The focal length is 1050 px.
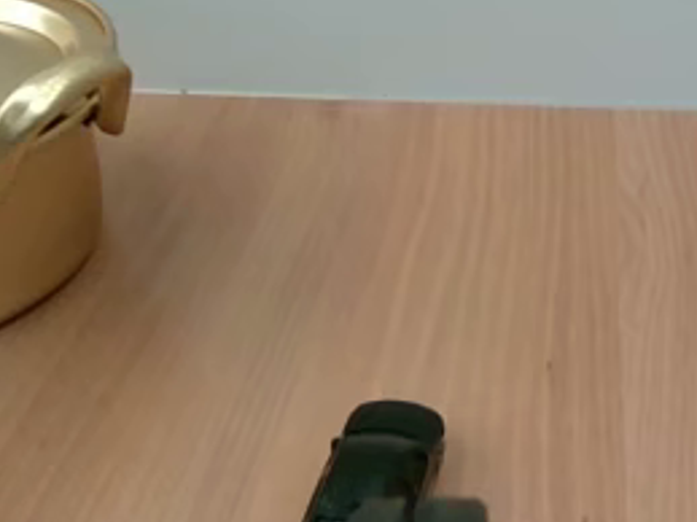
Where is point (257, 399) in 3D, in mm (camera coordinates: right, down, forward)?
(-27, 43, 332)

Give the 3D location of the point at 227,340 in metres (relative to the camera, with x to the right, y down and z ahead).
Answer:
(-0.038, 0.026, 0.357)

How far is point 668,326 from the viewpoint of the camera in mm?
341

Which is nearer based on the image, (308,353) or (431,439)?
(431,439)

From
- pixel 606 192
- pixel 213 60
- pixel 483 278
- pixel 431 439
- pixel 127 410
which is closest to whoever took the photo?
pixel 431 439

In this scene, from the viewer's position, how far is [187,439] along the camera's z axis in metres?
0.32

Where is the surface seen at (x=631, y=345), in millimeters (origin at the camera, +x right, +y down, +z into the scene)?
(93, 28, 335)

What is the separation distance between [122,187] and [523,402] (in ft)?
0.67

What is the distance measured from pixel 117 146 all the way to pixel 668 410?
27.2 cm

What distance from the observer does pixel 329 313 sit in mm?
365

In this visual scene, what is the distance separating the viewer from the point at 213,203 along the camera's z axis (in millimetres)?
429

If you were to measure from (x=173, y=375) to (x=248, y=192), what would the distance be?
0.11 meters

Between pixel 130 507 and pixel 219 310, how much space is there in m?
0.09

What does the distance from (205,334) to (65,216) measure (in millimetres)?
61

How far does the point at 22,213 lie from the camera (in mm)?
348

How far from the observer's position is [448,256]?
386mm

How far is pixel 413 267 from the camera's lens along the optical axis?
38.2 cm

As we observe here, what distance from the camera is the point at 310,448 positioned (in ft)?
1.03

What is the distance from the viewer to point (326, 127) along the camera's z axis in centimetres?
47.5

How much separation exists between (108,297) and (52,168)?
0.06 meters

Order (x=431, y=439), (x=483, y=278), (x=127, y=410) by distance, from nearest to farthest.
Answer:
(x=431, y=439), (x=127, y=410), (x=483, y=278)

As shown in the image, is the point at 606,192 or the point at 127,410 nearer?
the point at 127,410
